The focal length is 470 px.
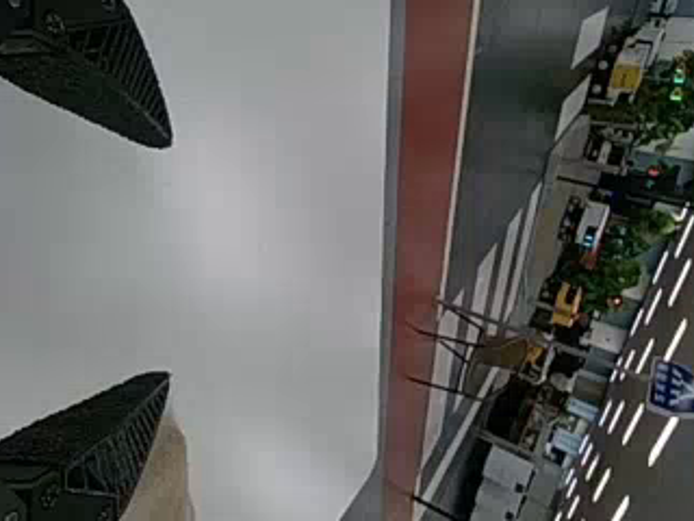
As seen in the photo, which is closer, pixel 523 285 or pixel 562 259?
pixel 523 285

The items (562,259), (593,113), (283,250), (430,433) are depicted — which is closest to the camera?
(283,250)

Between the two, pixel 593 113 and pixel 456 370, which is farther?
pixel 593 113

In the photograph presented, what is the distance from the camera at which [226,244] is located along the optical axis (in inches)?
14.26

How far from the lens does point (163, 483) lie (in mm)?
366

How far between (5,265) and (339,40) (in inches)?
11.96

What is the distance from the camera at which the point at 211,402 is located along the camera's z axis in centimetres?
40.4

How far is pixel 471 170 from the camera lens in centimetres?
357.4

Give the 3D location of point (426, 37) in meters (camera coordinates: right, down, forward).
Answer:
(0.402, -1.130, 2.365)

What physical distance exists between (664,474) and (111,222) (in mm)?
7025

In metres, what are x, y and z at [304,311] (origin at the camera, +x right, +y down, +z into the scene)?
(-0.044, 0.053, 0.489)

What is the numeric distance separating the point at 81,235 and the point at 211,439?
23.6 centimetres

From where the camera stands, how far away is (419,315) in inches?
139.27

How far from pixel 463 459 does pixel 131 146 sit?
7.812 meters

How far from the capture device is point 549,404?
8.529m

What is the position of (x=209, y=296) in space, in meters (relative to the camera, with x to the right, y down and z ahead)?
(-0.106, 0.027, 0.362)

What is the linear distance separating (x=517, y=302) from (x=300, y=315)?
7.109 metres

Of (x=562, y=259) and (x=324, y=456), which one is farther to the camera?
(x=562, y=259)

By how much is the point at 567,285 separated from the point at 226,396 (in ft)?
30.612

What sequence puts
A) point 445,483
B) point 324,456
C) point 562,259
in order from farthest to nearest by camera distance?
point 562,259 > point 445,483 > point 324,456

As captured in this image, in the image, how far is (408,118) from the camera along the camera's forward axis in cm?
247.5

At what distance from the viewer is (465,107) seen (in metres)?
3.096

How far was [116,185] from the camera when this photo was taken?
0.270m
